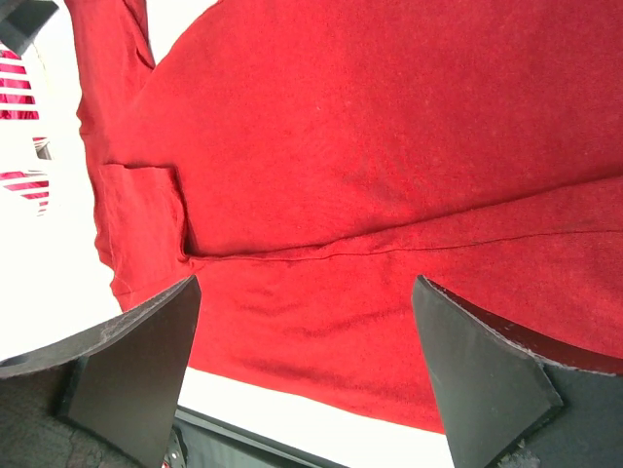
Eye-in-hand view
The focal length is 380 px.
Checking the surface at (227, 127) against the surface at (85, 419), the farther from the camera turns out to be the surface at (227, 127).
The surface at (543, 140) has a depth from the camera of 181 mm.
Between the surface at (519, 53) and the surface at (277, 57), the one that comes first in depth is the surface at (519, 53).
